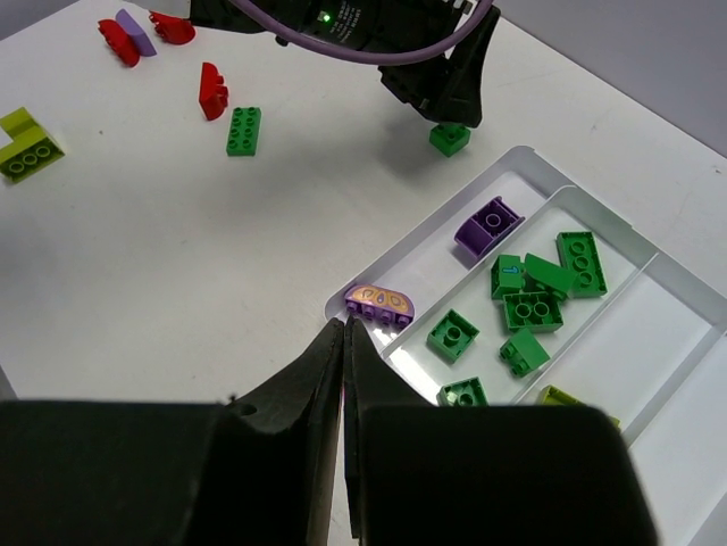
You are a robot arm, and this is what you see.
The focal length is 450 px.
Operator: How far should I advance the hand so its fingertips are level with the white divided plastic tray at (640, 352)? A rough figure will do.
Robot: 5 inches.
